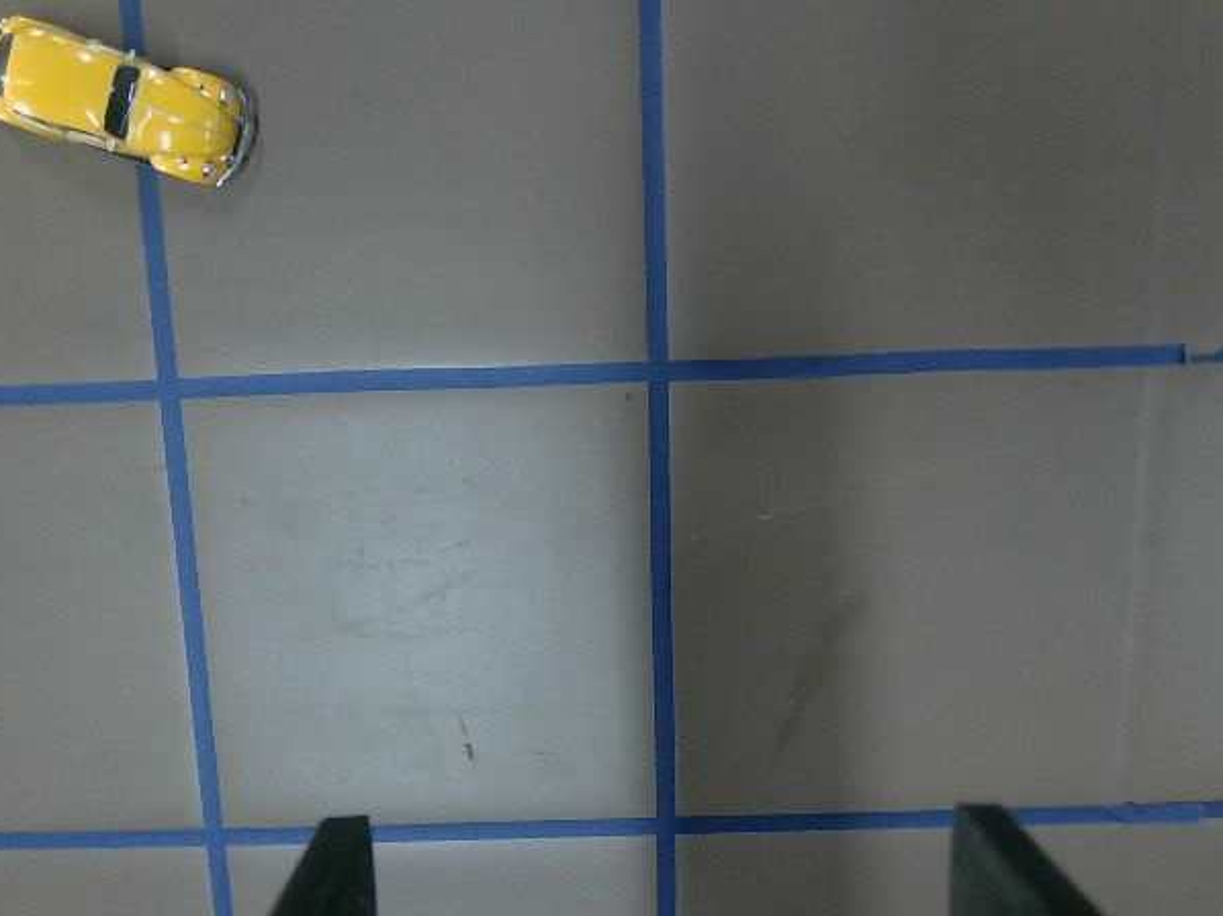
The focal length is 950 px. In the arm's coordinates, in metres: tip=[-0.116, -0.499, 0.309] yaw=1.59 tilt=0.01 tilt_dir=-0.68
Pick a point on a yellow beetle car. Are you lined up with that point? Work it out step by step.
Yellow beetle car: pixel (52, 82)
Spot straight below the gripper: (616, 531)
Offset right in the image: about -0.245 m
Offset up in the image: about 0.210 m
Image right, in the arm's axes = (cos(yaw), sin(yaw)) = (cos(1.59), sin(1.59)) = (-0.019, 1.000)
Image up, in the arm's axes = (-sin(yaw), cos(yaw)) = (-1.000, -0.019)
Move = offset right * image right + offset up * image up = -0.245 * (-0.019, 1.000) + 0.210 * (-1.000, -0.019) = (-0.205, -0.249) m
New position = tip + move = (-0.116, -0.499) + (-0.205, -0.249) = (-0.321, -0.748) m
Distance to move = sqrt((-0.205)^2 + (-0.249)^2) = 0.323 m
Lined up (within 0.02 m)? 0.323 >= 0.02, so no
